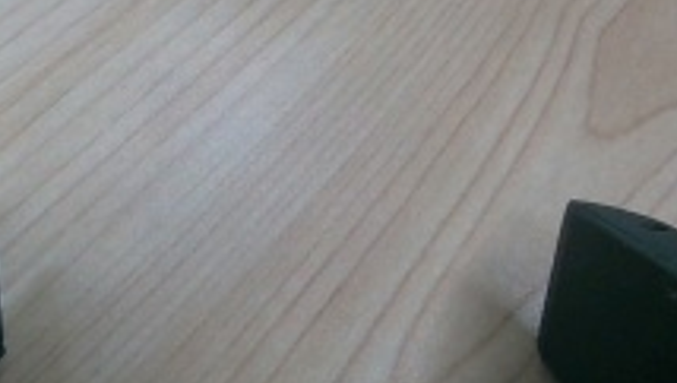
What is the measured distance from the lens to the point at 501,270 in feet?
0.366

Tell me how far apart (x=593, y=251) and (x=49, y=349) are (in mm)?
72

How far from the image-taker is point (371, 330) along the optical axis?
4.06 inches

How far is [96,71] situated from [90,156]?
0.70 inches

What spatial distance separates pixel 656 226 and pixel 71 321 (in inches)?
3.03

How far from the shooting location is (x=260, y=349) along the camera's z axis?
0.323ft

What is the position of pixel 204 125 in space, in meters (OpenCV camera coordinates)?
(-0.023, -0.011, 0.115)

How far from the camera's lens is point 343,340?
102mm

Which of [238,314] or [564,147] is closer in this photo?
[238,314]

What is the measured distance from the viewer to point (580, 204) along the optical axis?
0.301ft

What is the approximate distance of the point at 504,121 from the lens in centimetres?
12.6

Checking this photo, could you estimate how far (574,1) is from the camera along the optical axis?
143 mm

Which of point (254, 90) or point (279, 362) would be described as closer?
point (279, 362)

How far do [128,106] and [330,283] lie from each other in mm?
46

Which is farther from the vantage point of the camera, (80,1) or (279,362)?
(80,1)

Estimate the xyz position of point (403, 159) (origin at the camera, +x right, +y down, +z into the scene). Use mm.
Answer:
(10, -5, 119)

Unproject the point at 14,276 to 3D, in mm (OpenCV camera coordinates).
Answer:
(-49, 13, 97)

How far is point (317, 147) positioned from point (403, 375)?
0.040 metres

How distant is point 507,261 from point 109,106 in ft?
0.229

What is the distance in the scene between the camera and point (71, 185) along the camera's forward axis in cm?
10.6

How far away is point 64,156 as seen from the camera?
108 mm
